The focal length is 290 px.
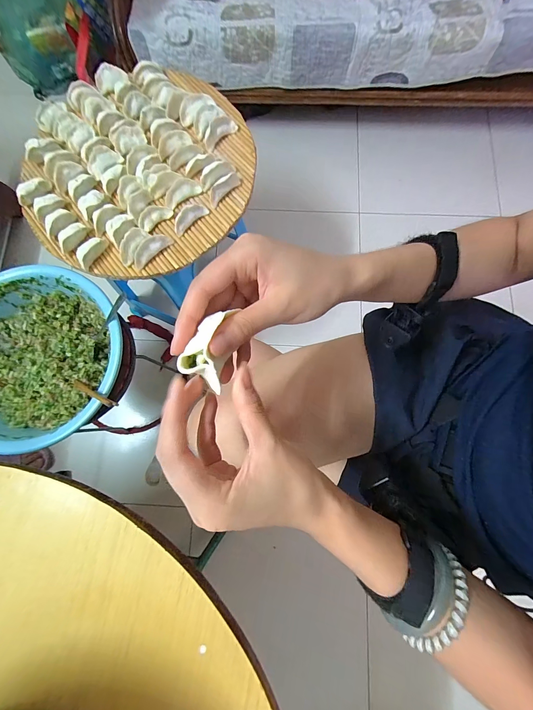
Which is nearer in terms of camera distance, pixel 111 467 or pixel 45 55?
pixel 111 467

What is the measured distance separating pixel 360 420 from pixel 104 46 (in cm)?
132.7

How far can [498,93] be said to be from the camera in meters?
0.878

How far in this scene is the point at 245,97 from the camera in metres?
0.938

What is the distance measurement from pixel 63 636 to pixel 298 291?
44.2cm

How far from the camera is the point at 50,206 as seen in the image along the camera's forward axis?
52.0cm

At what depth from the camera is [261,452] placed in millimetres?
192

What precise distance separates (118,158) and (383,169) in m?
0.990

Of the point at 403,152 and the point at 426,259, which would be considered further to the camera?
the point at 403,152

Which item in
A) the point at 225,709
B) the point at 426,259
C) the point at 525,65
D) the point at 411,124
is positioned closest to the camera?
the point at 426,259

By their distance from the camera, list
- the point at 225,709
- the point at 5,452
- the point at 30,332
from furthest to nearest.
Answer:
the point at 30,332
the point at 5,452
the point at 225,709

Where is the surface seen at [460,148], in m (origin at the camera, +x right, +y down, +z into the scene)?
(0.689, -0.733, 1.042)

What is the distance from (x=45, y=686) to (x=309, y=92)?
136.0 centimetres

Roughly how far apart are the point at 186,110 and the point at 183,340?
58.9 centimetres

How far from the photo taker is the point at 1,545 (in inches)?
13.60

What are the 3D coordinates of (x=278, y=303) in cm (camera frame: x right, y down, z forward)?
(0.9, -3.6, 20.5)

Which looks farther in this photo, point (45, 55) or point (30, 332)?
point (45, 55)

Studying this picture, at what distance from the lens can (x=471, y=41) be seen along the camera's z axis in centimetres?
76.7

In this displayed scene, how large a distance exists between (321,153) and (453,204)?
1.956ft

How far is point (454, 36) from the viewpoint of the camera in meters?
0.754

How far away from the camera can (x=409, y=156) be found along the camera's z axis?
1.078m

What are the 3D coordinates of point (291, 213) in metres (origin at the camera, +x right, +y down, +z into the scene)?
(0.085, -0.485, 1.006)

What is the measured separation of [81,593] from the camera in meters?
0.330
